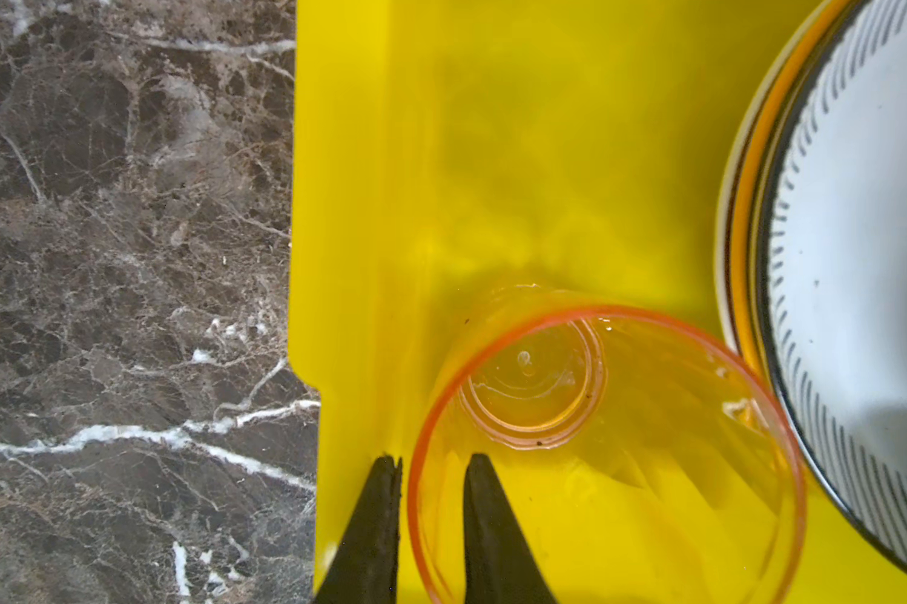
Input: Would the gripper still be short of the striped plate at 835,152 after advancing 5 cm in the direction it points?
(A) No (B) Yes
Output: (B)
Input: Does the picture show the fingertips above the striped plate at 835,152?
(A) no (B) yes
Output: (A)
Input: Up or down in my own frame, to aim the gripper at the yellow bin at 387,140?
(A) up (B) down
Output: (A)
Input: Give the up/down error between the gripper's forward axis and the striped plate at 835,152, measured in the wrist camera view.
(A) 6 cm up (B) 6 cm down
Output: (A)
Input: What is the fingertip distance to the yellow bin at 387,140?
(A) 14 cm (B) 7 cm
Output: (B)
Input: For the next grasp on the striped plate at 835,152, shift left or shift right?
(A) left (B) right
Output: (B)
